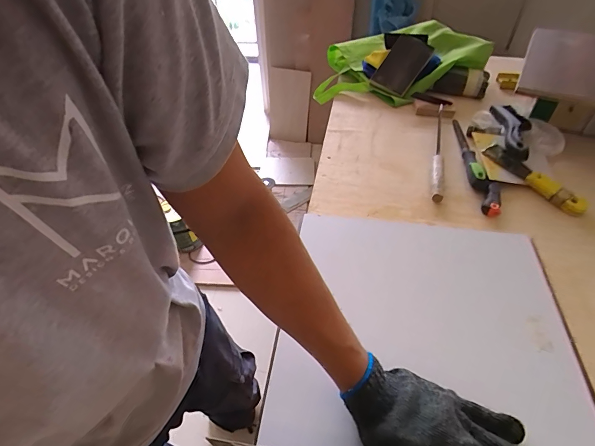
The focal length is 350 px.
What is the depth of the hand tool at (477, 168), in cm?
68.4
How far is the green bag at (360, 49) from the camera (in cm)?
92.3
